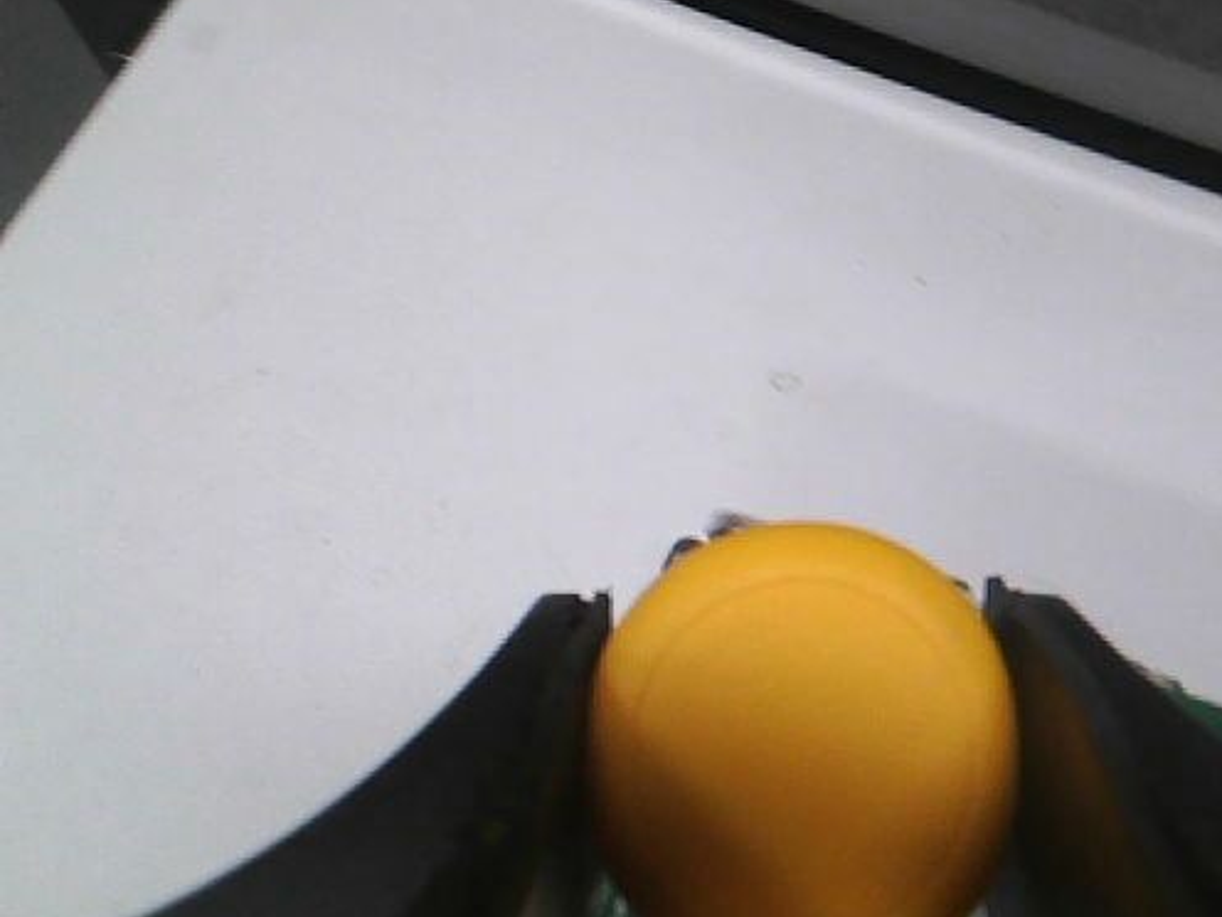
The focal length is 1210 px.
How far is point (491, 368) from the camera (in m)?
0.353
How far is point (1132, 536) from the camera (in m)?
0.354
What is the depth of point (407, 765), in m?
0.086
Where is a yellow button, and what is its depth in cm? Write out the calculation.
Position in the image: (806, 740)
Edge pixels: (590, 759), (1013, 759)
Size in the image = 1013 - 590 = 423 px
Actual size ≈ 3.7 cm
Distance = focal length × actual size / size in the image = 1210 × 3.7 / 423 = 10.6 cm
